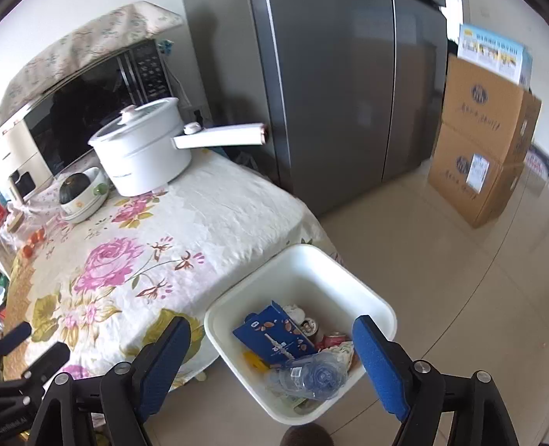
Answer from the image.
The depth of the spot at pixel column 226, row 247 is 35cm.
distance from the spot at pixel column 180, row 100 to the spot at pixel column 437, row 113 is roughly 104cm
From the lens, the spot at pixel column 437, row 113 is about 81cm away.
Measured from the camera, the spot at pixel column 426, row 258 is 64cm away.
